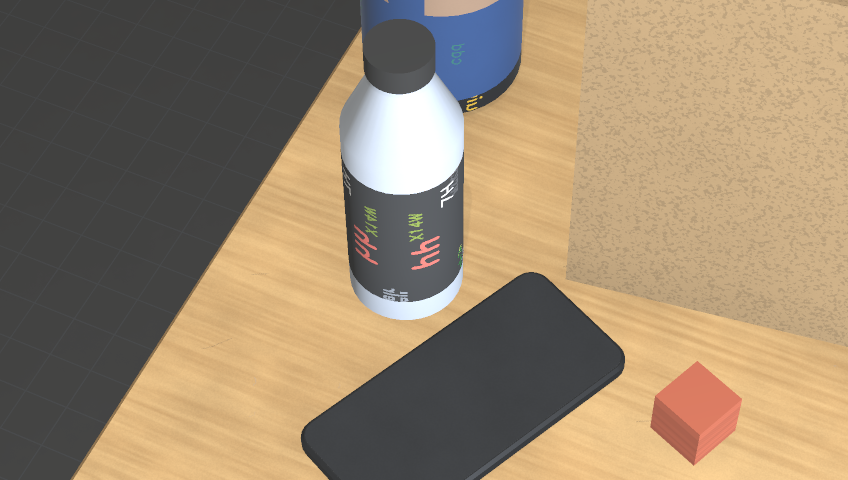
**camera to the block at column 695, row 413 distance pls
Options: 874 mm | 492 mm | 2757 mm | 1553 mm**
874 mm

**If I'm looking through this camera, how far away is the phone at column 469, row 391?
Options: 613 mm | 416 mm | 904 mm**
904 mm

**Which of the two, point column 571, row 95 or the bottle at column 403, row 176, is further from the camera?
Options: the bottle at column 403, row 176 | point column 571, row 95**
point column 571, row 95

